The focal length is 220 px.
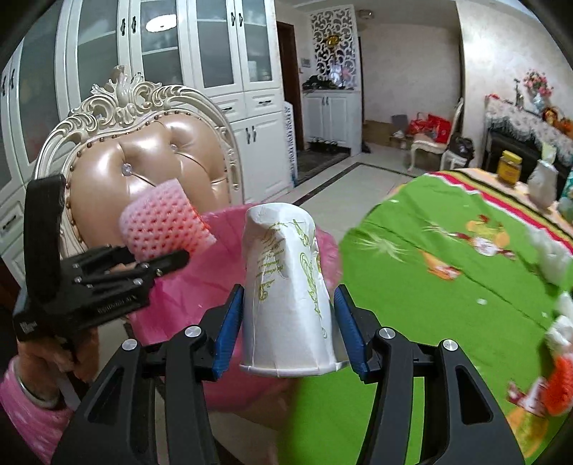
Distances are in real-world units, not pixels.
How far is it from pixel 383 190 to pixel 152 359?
2319 millimetres

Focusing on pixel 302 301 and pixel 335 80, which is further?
pixel 335 80

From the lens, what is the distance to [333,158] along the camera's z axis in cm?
289.4

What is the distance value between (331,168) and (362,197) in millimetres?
823

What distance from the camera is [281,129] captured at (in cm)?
175.0

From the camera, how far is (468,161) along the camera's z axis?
5.289 feet

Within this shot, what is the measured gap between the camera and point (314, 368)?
7.2 cm

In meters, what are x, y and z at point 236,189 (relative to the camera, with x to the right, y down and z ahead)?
(-0.148, -0.134, 0.606)

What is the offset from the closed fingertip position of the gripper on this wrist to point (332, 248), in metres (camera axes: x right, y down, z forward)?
(0.046, -0.023, 0.103)

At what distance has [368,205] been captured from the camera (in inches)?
73.41

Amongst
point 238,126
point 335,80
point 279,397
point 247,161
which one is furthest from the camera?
point 335,80

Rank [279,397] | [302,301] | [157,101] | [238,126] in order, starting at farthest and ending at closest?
[238,126]
[157,101]
[279,397]
[302,301]

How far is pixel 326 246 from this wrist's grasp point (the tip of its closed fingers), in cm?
11.5

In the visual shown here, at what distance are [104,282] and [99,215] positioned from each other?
234 millimetres

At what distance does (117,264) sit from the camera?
0.570 feet

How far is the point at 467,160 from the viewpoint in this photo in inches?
63.52

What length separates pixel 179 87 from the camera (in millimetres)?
407

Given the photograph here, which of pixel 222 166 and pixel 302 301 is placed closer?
pixel 302 301

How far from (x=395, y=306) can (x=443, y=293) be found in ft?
0.23

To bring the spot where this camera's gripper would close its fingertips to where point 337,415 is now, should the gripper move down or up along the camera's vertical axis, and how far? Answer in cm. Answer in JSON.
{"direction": "down", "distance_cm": 10.6}

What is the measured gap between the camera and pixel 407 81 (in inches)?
102.04

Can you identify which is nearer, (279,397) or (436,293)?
(279,397)

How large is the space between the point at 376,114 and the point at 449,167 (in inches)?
81.32

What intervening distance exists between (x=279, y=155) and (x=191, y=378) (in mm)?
1973

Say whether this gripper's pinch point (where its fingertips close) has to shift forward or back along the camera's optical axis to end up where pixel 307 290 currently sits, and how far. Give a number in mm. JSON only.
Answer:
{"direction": "back", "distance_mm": 39}

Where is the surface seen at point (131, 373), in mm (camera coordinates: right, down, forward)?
(-51, 44, 47)

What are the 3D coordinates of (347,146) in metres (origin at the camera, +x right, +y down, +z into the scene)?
(0.860, -1.313, 2.953)
